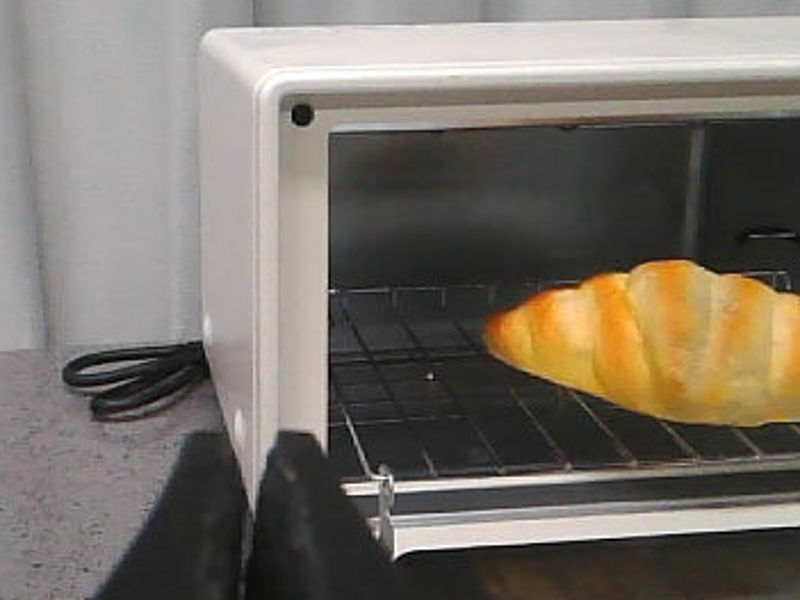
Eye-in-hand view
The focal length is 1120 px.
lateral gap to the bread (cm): 15.3 to the right
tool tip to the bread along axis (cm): 25.6
